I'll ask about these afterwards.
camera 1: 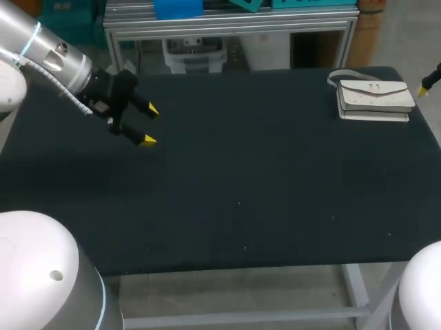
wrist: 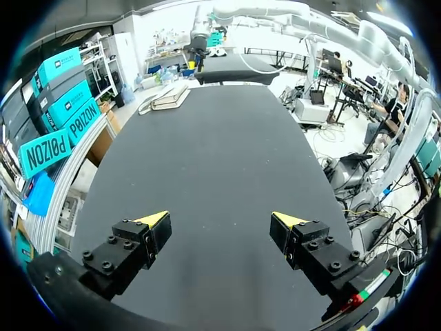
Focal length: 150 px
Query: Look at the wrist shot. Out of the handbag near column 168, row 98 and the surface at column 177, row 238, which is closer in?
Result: The surface at column 177, row 238
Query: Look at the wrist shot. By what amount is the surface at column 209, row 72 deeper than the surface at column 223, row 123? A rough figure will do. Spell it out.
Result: Fifty-one centimetres
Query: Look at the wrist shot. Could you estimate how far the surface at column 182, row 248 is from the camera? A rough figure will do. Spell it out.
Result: Twenty-three centimetres
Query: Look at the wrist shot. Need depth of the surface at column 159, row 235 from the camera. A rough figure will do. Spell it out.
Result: Nine centimetres
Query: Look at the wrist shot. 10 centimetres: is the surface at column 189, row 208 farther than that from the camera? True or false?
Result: True
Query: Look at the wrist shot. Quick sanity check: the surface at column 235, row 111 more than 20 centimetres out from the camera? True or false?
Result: True
